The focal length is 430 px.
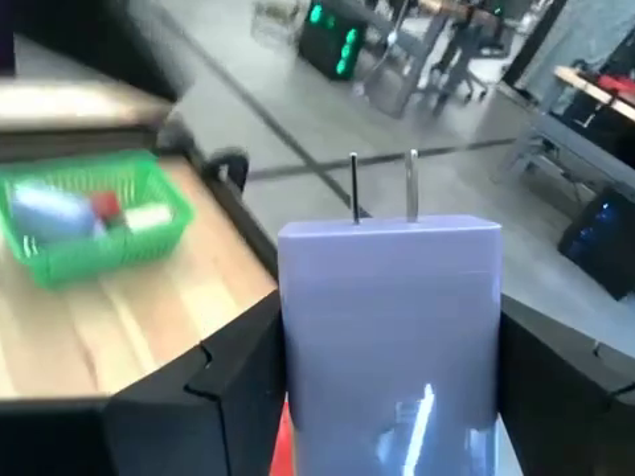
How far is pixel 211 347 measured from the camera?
0.075 meters

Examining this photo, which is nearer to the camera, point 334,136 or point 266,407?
point 266,407

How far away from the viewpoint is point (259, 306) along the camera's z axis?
96 millimetres

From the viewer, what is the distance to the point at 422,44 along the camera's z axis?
3004 millimetres

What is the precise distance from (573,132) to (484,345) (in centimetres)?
292.8

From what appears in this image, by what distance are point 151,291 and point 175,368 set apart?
1.274 ft

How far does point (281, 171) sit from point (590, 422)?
2.203 m

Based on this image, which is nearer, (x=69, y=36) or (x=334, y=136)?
(x=69, y=36)

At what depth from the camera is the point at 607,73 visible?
2.594 m

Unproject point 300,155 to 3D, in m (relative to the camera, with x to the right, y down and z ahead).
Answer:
(-0.086, -0.461, 2.408)

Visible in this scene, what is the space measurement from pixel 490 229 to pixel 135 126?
1.965ft

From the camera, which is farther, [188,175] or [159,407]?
[188,175]

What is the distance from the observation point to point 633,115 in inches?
88.09

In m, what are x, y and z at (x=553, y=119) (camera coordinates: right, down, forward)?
(1.485, -0.744, 2.570)

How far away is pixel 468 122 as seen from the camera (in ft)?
12.204

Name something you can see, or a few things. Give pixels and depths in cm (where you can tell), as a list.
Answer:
- lavender block (390,298): 8.4 cm
- prongs (413,188)

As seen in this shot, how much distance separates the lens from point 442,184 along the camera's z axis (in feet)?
8.818

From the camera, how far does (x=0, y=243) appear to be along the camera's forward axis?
0.421 m
